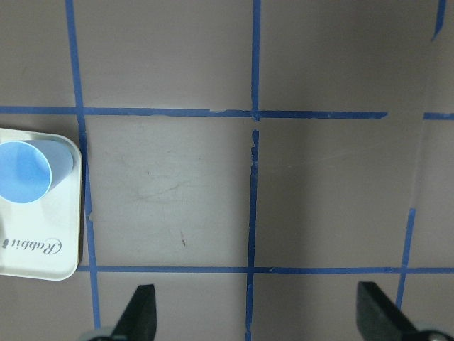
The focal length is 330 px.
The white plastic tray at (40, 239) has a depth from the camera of 19.1 inches.
